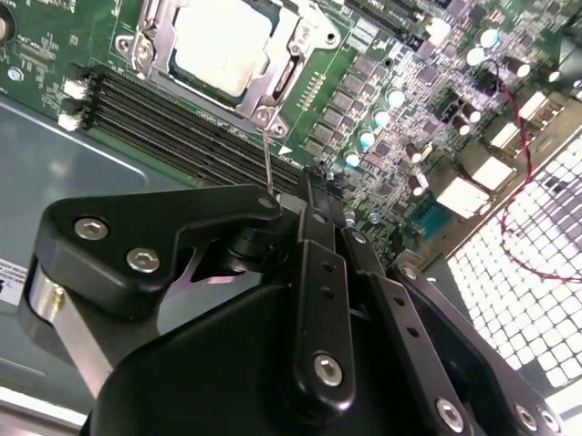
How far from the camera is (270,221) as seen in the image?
0.352ft

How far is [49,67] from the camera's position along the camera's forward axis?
200 mm

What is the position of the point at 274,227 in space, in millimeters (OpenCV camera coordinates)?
(-5, 3, 112)

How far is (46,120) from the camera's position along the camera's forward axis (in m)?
0.214

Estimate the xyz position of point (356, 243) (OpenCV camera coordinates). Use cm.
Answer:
(2.1, 0.8, 11.8)

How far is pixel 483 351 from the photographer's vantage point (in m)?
0.093

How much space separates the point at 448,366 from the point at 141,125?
19.8 cm

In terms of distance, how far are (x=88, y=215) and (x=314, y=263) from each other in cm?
5.1

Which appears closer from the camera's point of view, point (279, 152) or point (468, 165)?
point (468, 165)

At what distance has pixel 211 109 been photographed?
8.03 inches

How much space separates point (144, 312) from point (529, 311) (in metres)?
0.148

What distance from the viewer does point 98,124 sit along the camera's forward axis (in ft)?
0.697

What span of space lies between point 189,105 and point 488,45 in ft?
0.515

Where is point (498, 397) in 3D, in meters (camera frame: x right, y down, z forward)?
(0.046, 0.040, 0.080)

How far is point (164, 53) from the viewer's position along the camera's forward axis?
0.606ft

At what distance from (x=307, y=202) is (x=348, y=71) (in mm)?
93

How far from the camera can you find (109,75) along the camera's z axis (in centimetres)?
19.6

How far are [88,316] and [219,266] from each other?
0.045m

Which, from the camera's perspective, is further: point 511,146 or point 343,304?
point 511,146

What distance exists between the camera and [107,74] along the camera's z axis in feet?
0.640

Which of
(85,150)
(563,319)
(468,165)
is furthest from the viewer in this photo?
(85,150)

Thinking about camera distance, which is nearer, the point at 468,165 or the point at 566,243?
the point at 566,243

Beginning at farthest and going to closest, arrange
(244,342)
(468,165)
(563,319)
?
1. (468,165)
2. (563,319)
3. (244,342)
